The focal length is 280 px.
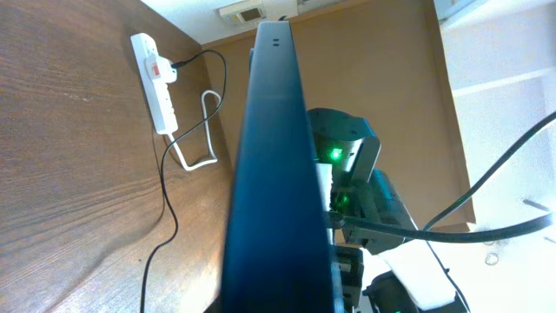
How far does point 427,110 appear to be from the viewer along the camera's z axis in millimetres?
946

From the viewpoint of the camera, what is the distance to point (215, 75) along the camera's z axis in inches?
40.76

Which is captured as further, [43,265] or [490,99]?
[490,99]

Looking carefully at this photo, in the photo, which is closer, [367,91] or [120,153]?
[120,153]

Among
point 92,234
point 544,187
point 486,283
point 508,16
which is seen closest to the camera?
point 92,234

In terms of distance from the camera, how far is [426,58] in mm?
934

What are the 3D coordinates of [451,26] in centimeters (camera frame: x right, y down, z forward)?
(126.7, -95.7, 204.6)

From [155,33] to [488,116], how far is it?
7.673 ft

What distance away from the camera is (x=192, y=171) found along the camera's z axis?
27.92 inches

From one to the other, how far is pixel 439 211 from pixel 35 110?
1.075 meters

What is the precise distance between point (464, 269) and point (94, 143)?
3277 millimetres

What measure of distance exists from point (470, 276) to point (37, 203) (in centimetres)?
337.8

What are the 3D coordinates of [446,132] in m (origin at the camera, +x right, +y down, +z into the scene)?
(0.564, -0.082, 0.943)

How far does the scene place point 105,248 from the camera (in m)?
0.385

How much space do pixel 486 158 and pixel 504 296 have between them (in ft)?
5.036

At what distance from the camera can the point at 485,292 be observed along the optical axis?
2684 millimetres

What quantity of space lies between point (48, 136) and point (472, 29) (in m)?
2.553

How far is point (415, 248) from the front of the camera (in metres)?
0.324

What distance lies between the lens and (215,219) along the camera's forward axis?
0.779m

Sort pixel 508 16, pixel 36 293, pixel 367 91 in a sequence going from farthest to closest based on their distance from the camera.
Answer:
pixel 508 16
pixel 367 91
pixel 36 293

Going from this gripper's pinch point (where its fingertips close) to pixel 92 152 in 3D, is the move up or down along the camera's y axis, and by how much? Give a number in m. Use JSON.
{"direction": "up", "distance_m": 0.040}

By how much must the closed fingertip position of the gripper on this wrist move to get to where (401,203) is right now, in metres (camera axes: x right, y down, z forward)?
(0.127, 0.014, 0.192)

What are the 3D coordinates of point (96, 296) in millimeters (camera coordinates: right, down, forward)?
(-231, 177, 354)

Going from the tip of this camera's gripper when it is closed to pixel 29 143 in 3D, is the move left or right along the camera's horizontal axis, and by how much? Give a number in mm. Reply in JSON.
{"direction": "left", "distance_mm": 280}

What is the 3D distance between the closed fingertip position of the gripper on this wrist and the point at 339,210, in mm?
195

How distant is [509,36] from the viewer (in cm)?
200.3

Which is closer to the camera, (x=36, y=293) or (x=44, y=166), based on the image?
(x=36, y=293)
